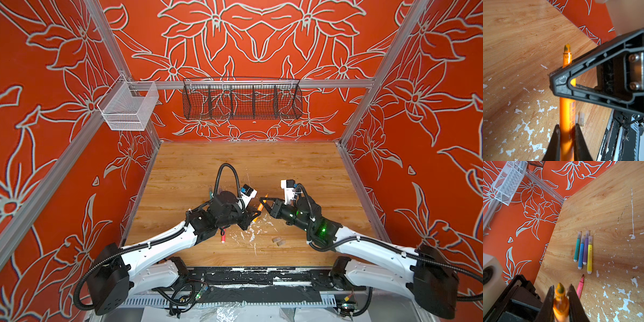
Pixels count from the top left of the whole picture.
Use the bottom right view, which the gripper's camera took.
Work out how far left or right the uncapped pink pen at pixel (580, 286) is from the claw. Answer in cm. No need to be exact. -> Right 7 cm.
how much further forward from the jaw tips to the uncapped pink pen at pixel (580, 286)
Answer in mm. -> Roughly 143 mm.
